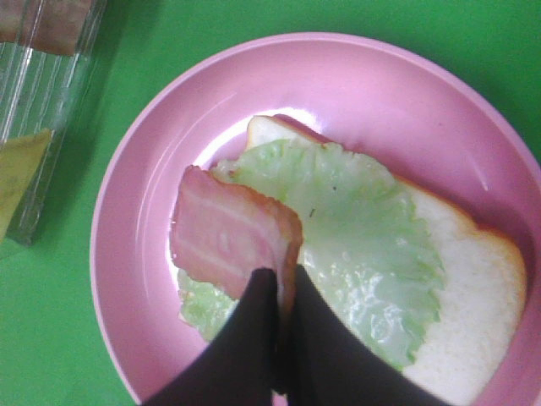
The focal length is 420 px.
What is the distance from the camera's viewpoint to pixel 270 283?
105mm

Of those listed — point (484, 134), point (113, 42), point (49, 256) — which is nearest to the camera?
point (484, 134)

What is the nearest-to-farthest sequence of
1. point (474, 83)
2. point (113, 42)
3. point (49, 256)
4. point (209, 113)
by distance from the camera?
point (474, 83)
point (209, 113)
point (113, 42)
point (49, 256)

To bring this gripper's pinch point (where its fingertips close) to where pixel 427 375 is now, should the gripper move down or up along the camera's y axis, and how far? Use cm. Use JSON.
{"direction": "down", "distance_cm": 4.6}

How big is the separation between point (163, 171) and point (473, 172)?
14.7 centimetres

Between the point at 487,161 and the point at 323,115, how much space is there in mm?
71

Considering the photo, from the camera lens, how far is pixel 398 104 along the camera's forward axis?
0.186m

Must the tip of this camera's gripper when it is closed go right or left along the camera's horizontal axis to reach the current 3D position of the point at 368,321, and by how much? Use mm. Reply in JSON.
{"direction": "right", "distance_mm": 41}

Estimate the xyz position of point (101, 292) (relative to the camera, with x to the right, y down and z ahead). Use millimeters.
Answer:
(-84, 52, 212)

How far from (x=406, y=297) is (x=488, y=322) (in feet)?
0.103

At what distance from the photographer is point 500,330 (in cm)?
16.7

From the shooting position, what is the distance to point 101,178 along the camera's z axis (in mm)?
248

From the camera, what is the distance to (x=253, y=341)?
80 millimetres

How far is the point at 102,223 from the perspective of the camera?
20.9cm

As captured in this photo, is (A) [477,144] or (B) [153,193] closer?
(A) [477,144]

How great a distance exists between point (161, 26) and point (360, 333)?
182mm

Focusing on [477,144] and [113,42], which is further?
[113,42]

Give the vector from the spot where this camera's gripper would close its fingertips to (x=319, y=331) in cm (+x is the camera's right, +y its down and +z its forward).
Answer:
(0.9, -0.3, -3.7)

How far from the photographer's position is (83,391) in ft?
0.886

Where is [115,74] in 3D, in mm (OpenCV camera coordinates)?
(-87, -63, 238)

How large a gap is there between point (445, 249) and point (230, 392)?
0.131 m

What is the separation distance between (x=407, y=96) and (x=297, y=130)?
49 millimetres

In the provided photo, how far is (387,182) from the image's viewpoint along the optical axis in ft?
0.568

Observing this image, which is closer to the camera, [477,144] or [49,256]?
[477,144]

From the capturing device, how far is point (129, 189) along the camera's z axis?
0.215 m

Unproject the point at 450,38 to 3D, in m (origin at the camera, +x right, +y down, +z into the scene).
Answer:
(0.079, -0.065, 0.187)

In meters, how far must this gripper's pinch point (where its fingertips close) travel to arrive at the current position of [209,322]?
0.092
